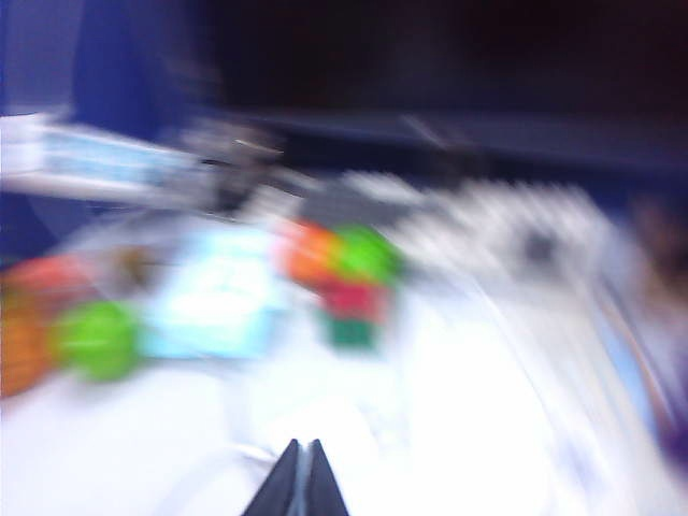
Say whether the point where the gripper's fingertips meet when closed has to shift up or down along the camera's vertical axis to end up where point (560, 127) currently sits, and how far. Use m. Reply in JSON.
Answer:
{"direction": "up", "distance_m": 0.159}

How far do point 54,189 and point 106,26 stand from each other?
0.281 m

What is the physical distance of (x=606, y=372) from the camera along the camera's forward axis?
0.425 m

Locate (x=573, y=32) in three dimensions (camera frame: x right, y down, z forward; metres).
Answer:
(0.187, -0.188, 0.412)

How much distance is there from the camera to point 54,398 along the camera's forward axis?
50.5 cm

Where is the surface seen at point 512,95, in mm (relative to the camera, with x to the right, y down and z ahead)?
(153, -152, 463)

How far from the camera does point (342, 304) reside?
0.473 meters

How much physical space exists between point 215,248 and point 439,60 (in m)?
0.340

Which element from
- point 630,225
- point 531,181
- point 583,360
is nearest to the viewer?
point 583,360

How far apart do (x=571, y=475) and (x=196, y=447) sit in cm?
30.6

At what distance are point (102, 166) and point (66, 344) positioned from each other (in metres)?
0.319

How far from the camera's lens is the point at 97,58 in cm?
74.0

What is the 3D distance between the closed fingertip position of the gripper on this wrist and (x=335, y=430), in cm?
31.3

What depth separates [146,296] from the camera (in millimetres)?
618

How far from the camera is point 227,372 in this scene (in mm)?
502

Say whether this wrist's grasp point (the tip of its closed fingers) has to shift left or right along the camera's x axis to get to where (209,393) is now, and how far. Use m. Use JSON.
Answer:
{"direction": "left", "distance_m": 0.130}

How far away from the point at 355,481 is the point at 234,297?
0.234 meters

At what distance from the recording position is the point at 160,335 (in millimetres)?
510

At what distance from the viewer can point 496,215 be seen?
1.931 ft

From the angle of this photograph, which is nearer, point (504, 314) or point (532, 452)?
point (532, 452)

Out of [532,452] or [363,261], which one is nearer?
[532,452]

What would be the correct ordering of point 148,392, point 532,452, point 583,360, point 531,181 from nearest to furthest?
point 532,452 < point 583,360 < point 148,392 < point 531,181

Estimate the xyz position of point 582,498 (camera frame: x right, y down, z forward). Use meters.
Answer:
(0.160, 0.167, 0.339)

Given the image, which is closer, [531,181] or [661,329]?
[661,329]

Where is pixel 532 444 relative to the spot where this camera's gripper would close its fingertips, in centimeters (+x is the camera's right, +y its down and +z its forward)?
(14.9, 10.7, 28.1)

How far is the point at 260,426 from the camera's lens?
0.443 metres

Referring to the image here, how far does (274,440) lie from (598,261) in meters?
0.409
